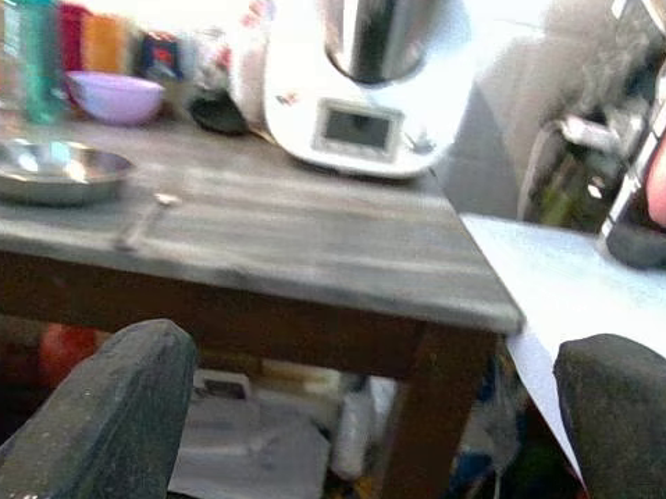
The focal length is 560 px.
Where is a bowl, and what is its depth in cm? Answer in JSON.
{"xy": [113, 99], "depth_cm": 84.3}
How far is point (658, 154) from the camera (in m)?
0.65
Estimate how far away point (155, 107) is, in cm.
90.2
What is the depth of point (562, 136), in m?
0.84
